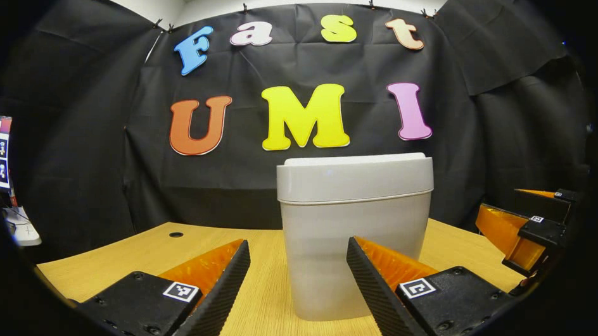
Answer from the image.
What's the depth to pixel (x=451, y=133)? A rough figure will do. 69 centimeters.
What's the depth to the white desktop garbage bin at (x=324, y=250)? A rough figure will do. 21 centimeters.
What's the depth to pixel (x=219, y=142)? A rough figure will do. 77 centimeters.
